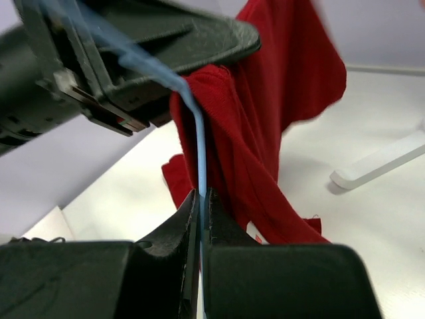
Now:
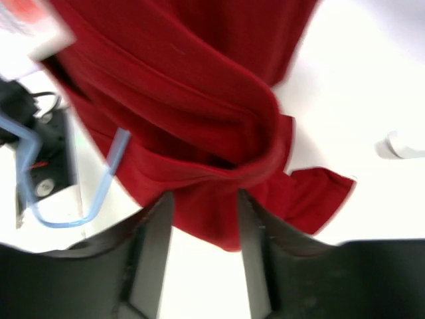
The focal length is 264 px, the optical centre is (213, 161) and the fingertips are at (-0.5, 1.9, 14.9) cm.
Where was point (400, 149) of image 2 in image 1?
[343, 184]
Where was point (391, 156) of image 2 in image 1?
[340, 191]
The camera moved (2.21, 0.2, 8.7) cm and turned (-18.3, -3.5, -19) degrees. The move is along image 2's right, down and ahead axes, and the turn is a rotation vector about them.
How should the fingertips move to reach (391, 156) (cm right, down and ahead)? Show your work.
In image 1: (340, 191)
Lens distortion: too large to triangulate
Estimated depth ≈ 30.6 cm
Right of the camera ≈ 20.9 cm
Down from the camera ≈ -0.6 cm
Offset = (right, down, depth) - fingertips = (20.9, -0.6, 30.6) - (-0.5, 1.9, 14.9) = (21.4, -2.5, 15.7) cm
Would the fingertips close on that exact spot? no
